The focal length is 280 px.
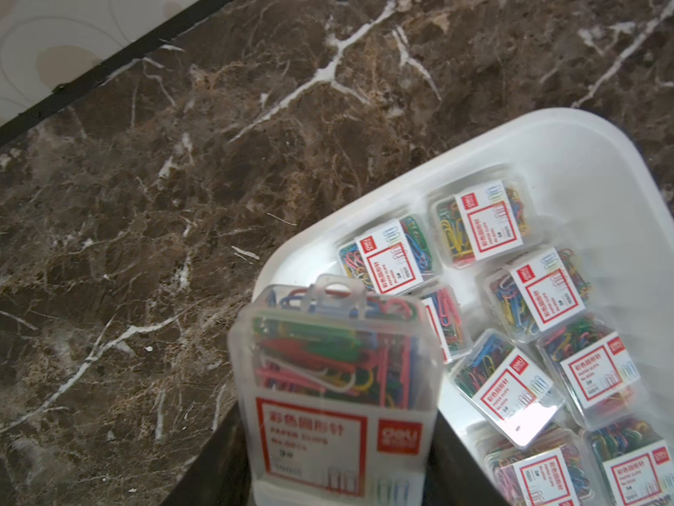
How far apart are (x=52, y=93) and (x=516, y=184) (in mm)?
428

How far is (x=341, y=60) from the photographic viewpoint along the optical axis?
0.242 metres

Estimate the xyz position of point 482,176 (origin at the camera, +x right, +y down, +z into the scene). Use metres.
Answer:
(0.107, -0.053, 0.212)

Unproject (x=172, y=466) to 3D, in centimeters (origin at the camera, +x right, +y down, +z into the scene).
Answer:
(-14.6, 17.7, 24.8)

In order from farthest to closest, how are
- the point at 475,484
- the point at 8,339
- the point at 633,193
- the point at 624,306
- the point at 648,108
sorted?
the point at 8,339, the point at 648,108, the point at 624,306, the point at 633,193, the point at 475,484

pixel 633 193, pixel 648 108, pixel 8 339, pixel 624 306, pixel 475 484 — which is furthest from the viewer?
pixel 8 339

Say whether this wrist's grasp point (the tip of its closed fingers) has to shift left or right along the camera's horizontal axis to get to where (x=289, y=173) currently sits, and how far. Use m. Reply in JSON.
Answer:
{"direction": "left", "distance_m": 0.040}

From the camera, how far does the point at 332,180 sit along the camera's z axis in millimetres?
243

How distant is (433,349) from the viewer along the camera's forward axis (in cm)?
6.5

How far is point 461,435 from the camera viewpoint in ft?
0.767

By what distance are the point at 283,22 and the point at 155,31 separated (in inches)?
5.02

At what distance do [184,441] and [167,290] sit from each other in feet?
0.414

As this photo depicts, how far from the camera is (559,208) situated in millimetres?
214

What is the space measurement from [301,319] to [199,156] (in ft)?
0.761

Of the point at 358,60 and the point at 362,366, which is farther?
the point at 358,60

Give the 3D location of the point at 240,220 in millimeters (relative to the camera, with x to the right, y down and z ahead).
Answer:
(-84, -27, 246)

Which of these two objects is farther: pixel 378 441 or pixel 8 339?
pixel 8 339

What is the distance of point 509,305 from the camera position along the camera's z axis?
0.696 ft

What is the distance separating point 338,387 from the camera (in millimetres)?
68

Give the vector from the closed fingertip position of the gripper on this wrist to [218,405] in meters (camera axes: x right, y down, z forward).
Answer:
(-0.102, 0.075, 0.151)

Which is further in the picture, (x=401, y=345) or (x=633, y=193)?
(x=633, y=193)

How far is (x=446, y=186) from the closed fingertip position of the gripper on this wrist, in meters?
0.169

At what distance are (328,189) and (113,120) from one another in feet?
0.669

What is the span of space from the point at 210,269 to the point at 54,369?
0.558 feet

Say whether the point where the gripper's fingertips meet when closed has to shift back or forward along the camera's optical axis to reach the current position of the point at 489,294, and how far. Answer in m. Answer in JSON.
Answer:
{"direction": "forward", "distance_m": 0.121}

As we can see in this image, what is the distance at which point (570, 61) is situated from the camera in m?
0.234

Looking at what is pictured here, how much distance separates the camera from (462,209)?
0.686ft
